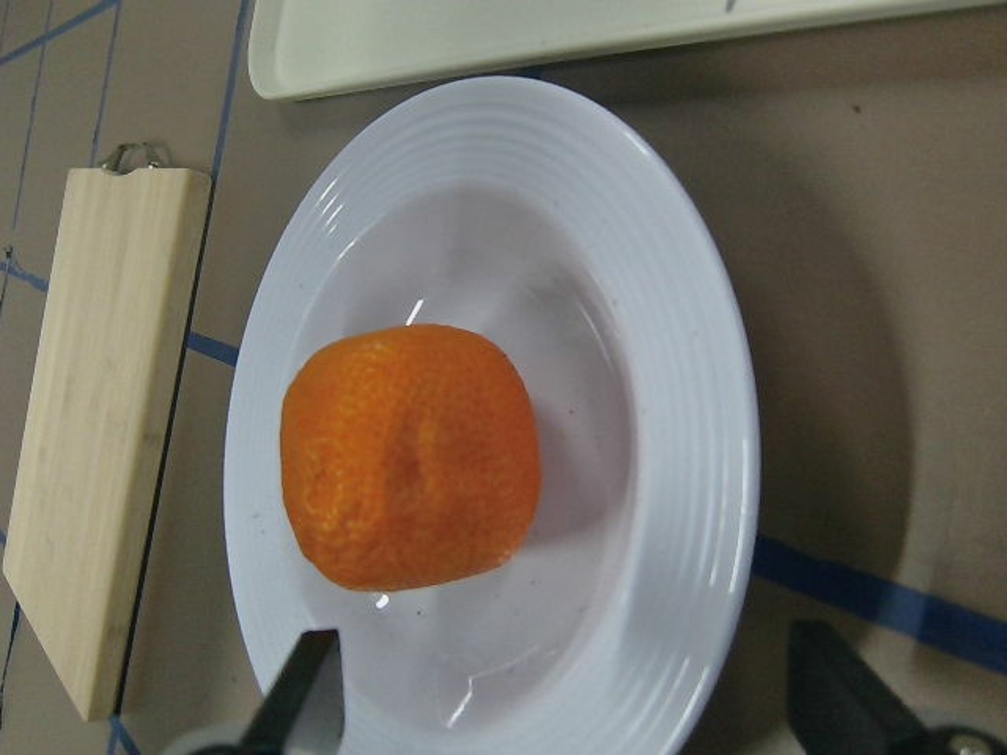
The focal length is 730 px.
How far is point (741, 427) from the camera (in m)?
0.15
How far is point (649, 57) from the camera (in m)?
0.21
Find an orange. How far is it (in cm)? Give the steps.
Position in the image: (411, 441)
Edge pixels: (387, 329), (429, 585)
Span in the image = √((429 - 387)² + (585 - 329)²) = 259 px
Real span ≈ 6.5 cm
Depth = focal length · real span / span in the image = 730 · 6.5 / 259 = 18.3 cm
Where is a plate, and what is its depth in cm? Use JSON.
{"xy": [497, 208], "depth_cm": 21.2}
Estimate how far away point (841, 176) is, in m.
0.17
